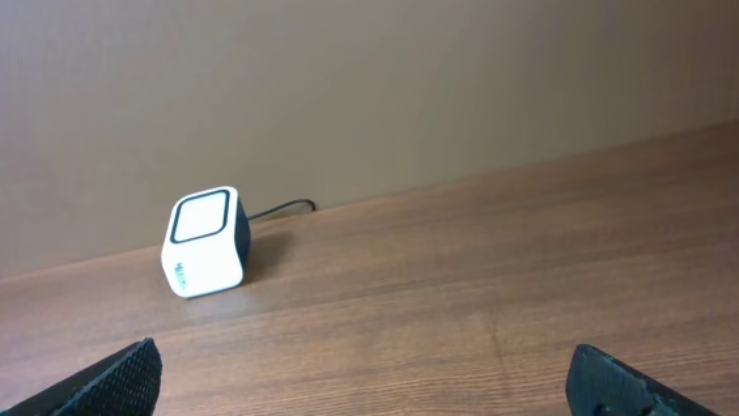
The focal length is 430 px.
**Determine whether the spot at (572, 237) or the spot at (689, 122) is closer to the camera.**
Looks like the spot at (572, 237).

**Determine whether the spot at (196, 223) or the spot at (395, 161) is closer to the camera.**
Looks like the spot at (196, 223).

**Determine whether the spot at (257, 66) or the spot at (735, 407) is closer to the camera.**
Looks like the spot at (735, 407).

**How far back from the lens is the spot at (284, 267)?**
It's about 20.3 in away.

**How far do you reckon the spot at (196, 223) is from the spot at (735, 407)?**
About 20.0 in apart.

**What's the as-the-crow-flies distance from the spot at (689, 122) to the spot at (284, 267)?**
Best guess: 22.8 in.

